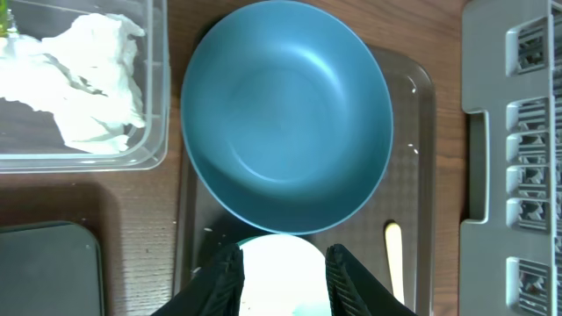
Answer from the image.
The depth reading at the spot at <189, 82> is 21.8 cm.
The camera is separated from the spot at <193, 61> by 21.7 cm.
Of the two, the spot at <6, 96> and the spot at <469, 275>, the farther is the spot at <469, 275>.
